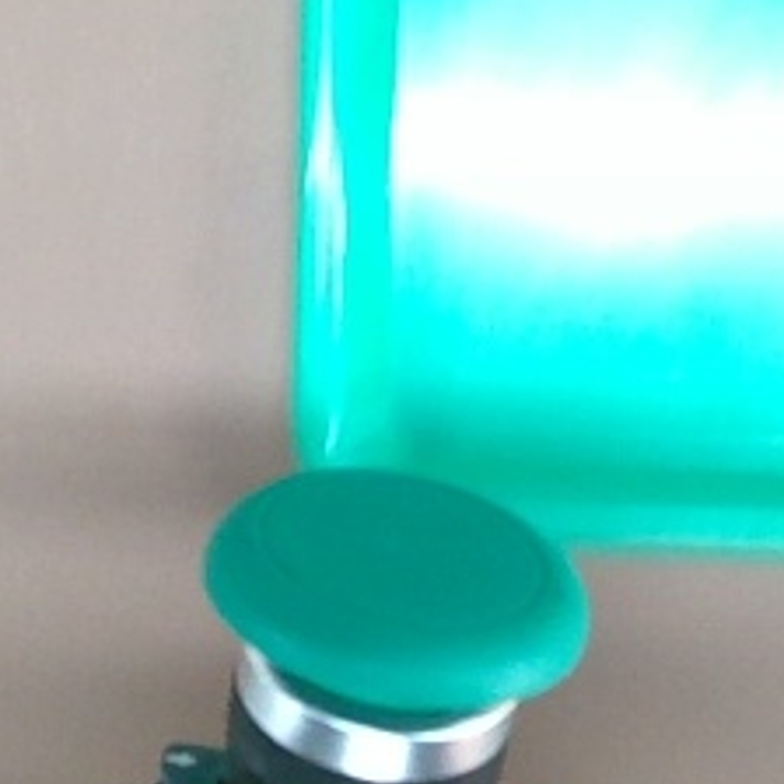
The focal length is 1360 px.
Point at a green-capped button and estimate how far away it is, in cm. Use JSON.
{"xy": [386, 589], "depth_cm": 13.5}
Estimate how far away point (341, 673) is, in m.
0.124
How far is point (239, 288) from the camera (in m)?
0.344
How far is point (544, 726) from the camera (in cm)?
34.8
